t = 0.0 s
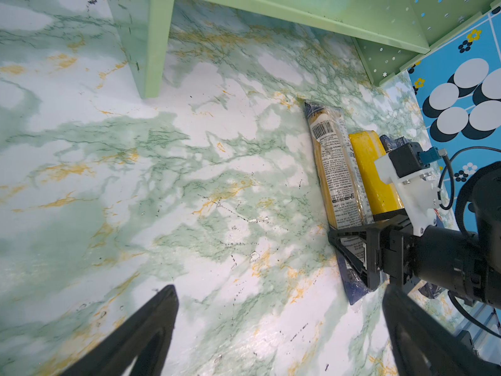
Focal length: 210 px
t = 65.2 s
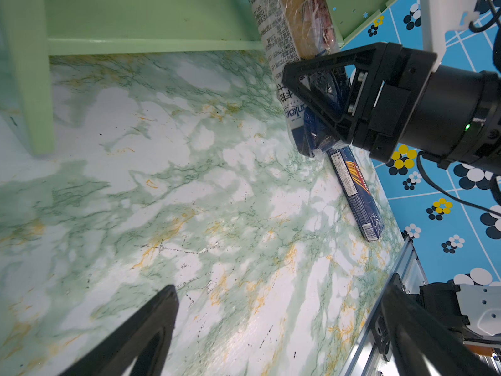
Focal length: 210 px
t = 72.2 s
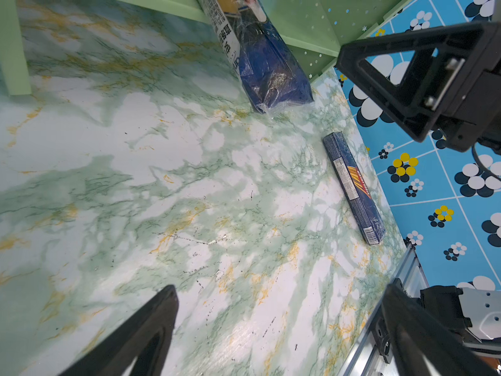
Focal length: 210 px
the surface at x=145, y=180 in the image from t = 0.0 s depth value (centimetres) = 20.4
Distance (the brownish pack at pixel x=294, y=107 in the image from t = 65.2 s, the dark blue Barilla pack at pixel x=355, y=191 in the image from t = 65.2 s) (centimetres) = 34.1
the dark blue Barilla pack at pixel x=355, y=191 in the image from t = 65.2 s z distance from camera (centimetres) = 45.2
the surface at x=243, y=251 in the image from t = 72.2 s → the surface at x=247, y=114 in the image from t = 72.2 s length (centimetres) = 21.7
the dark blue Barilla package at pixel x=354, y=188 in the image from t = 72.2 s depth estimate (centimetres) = 47.1
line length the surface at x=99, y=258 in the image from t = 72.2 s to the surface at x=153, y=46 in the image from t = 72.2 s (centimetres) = 25.9
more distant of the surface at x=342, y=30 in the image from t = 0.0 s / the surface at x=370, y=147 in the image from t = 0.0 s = surface at x=370, y=147 in the image from t = 0.0 s
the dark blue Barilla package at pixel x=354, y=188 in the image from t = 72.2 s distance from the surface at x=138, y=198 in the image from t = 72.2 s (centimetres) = 43.1
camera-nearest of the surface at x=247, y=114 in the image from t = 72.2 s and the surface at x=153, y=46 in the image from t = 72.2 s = surface at x=153, y=46 in the image from t = 72.2 s
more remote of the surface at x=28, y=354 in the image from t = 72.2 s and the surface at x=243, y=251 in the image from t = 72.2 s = surface at x=243, y=251 in the image from t = 72.2 s
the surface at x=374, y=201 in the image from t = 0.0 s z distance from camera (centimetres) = 33.5
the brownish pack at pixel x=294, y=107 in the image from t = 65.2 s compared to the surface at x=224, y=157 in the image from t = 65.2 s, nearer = brownish pack at pixel x=294, y=107 in the image from t = 65.2 s
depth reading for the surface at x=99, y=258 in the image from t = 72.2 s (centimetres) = 20.3
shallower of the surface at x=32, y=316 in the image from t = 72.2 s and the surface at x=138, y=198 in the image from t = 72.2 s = surface at x=32, y=316 in the image from t = 72.2 s
